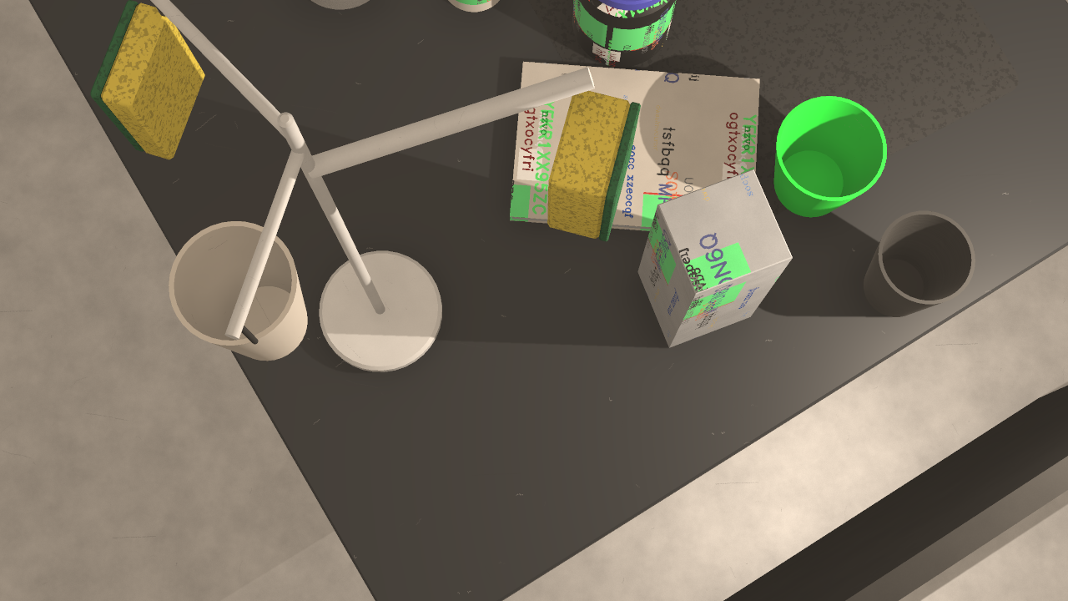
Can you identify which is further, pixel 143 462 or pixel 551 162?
pixel 143 462

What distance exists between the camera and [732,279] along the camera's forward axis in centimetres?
99.1

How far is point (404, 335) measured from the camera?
1.173 metres

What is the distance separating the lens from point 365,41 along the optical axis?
1248 mm

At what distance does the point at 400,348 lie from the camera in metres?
1.170

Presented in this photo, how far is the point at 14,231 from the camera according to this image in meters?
1.861

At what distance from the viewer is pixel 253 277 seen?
750 millimetres

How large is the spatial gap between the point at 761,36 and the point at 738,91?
6.4 cm

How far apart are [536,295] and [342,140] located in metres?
0.223

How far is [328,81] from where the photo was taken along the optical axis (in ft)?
4.065

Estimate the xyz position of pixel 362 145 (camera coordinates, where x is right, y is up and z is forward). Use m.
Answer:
(-0.099, 0.089, 0.798)

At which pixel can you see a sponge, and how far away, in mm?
[148,80], 811 mm

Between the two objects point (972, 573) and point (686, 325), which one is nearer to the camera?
point (686, 325)

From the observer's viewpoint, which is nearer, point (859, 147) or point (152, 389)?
point (859, 147)

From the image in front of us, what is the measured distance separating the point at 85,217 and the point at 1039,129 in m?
1.231

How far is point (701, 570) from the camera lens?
176.0 cm

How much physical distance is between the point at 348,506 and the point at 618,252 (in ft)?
1.038

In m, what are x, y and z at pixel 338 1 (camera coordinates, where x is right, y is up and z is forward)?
(-0.175, 0.268, 1.238)
